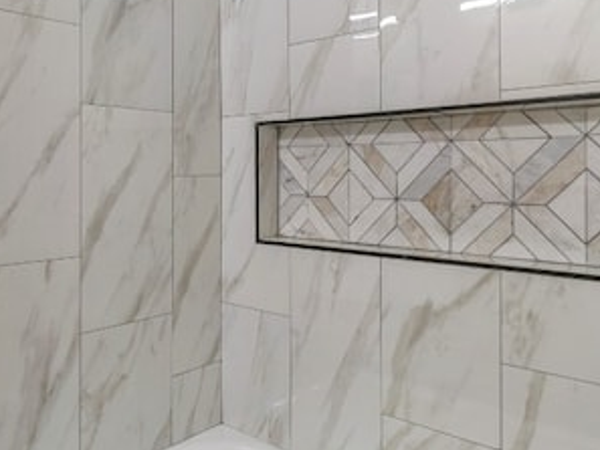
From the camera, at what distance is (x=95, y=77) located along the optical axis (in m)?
1.46

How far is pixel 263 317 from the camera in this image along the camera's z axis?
5.77 ft

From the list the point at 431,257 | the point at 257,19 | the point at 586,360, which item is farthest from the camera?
the point at 257,19

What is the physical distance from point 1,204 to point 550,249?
1.30 m

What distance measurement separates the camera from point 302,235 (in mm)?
1785

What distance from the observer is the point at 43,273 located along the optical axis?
4.49ft

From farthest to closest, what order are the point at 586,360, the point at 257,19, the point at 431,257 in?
the point at 257,19
the point at 431,257
the point at 586,360

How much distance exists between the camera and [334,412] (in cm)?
160

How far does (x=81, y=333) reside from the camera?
146 centimetres

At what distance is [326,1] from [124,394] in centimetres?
127

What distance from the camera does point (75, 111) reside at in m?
1.42

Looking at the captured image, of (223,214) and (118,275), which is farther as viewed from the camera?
(223,214)

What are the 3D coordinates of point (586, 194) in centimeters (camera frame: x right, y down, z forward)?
(63, -7, 126)

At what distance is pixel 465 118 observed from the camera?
56.2 inches

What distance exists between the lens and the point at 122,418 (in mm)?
1577

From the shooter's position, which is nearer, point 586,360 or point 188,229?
point 586,360

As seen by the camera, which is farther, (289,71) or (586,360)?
(289,71)

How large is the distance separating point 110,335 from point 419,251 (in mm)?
888

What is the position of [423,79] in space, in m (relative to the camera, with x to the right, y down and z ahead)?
(0.30, -0.36, 1.39)

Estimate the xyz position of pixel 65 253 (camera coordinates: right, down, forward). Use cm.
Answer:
(-62, 7, 141)

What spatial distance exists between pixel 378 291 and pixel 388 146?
1.35 feet

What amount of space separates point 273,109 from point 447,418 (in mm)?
985

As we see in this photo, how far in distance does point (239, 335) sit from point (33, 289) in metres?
0.69
